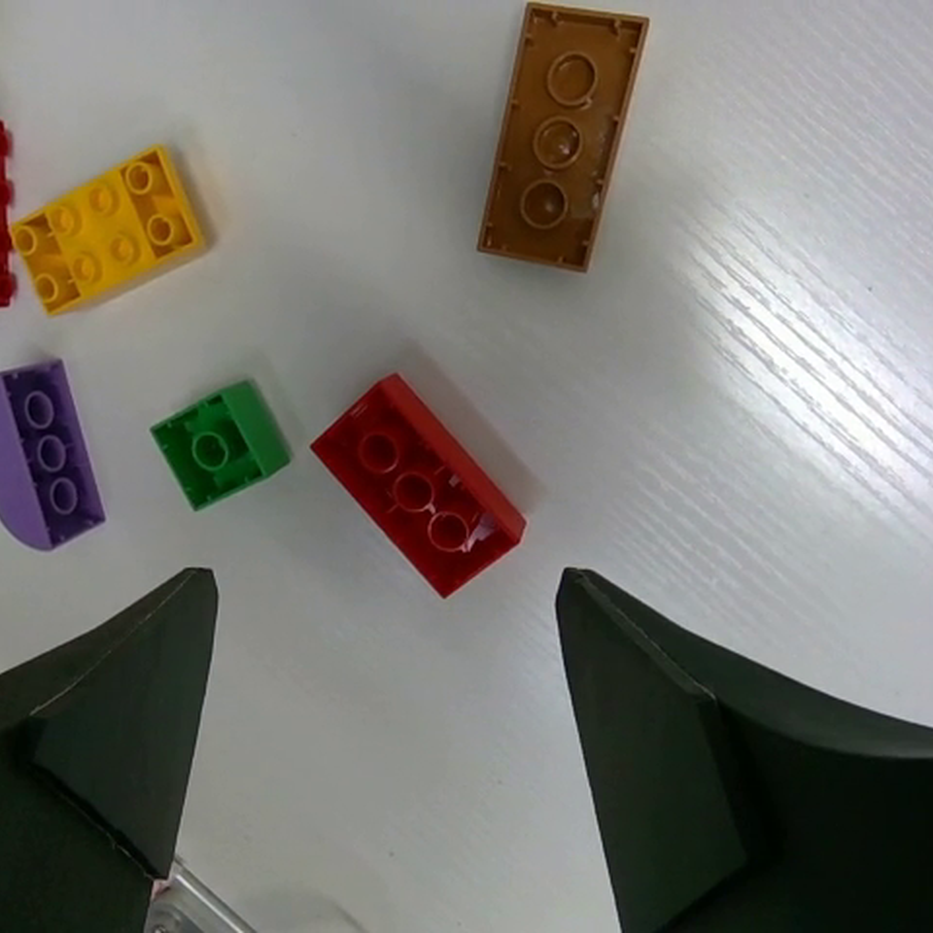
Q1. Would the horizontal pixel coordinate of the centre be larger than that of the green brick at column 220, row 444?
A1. yes

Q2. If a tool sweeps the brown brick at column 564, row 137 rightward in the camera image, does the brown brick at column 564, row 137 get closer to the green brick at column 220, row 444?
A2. no

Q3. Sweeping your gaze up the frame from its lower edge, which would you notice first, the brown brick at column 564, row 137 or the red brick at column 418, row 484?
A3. the red brick

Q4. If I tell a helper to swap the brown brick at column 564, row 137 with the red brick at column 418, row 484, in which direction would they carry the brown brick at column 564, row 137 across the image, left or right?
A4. left

